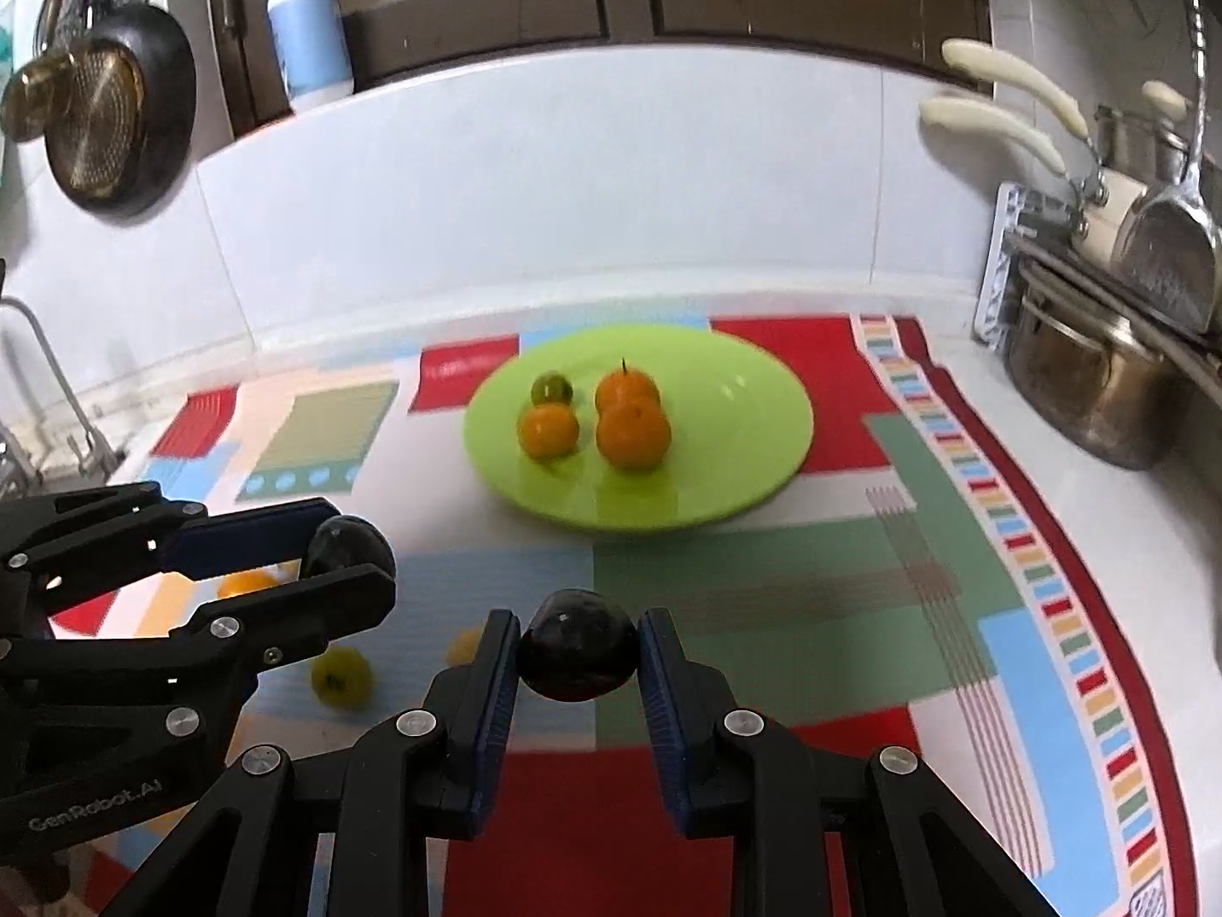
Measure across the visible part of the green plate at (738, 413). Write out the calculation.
True size ≈ 21.0 cm
Edges: (464, 428), (812, 428)
Apparent size = 812 − 464 = 348 px
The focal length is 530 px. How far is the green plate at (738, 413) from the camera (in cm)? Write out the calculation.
Distance from the camera = focal length × true size ÷ apparent size = 530 × 21.0 ÷ 348 = 32.0 cm
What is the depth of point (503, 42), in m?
0.317
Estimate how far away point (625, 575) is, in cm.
24.6
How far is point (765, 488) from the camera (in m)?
0.251
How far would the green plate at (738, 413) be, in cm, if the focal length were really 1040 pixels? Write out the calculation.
Distance from the camera = focal length × true size ÷ apparent size = 1040 × 21.0 ÷ 348 = 62.8 cm
